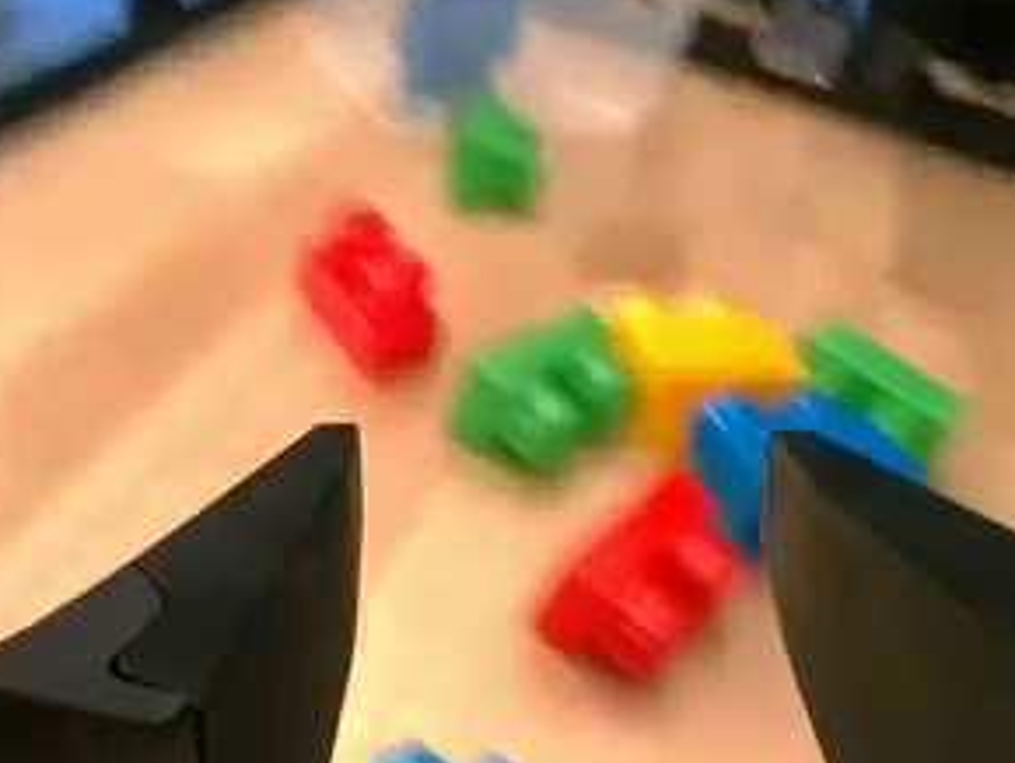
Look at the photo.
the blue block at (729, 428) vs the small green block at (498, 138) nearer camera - the blue block
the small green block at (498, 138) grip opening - 4 centimeters
